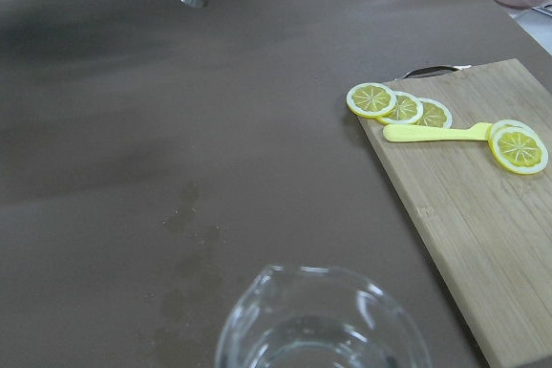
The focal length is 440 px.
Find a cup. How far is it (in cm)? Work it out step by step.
Position in the image: (301, 315)
Edge pixels: (228, 316), (409, 316)
Size in the image = 409 - 228 = 181 px
Actual size ≈ 15.6 cm
Distance = focal length · actual size / size in the image = 440 · 15.6 / 181 = 37.9 cm
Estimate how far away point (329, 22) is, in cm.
67.2
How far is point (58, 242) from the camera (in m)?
0.428
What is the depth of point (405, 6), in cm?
70.1
